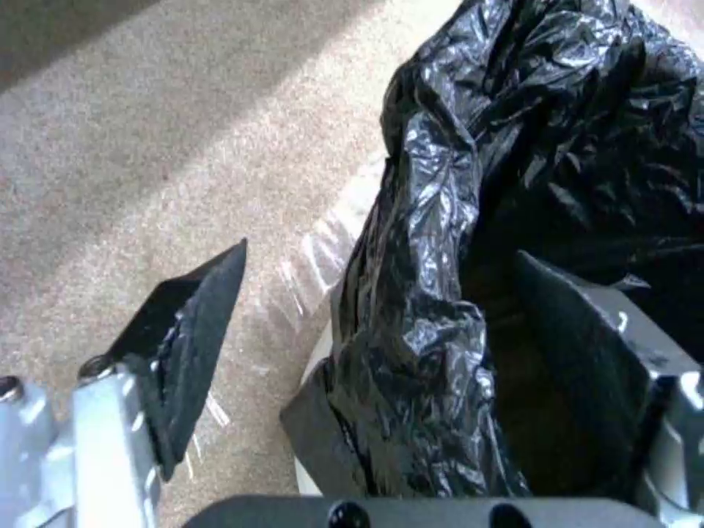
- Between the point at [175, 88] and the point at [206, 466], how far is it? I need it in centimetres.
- 29.9 centimetres
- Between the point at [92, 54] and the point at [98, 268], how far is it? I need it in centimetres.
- 18.1 centimetres
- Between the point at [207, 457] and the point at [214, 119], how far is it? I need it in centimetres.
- 26.8 centimetres
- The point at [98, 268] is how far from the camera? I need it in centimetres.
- 32.2 centimetres
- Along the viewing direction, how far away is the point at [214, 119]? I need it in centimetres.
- 40.6 centimetres
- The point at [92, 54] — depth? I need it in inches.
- 14.8 inches
